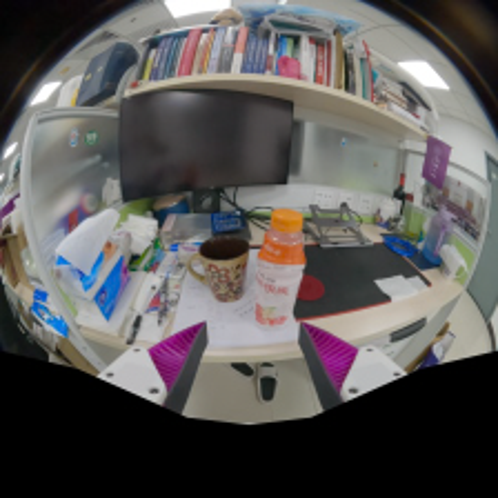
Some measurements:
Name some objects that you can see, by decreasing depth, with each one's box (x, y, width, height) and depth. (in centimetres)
- metal laptop stand: [309, 202, 65, 47]; 74.0 cm
- black desk mat: [293, 245, 138, 75]; 46.4 cm
- black monitor: [120, 91, 173, 111]; 44.5 cm
- brown patterned mug: [187, 236, 62, 66]; 38.8 cm
- white paper sheet: [173, 249, 125, 100]; 31.9 cm
- clear plastic bottle: [256, 209, 51, 120]; 22.6 cm

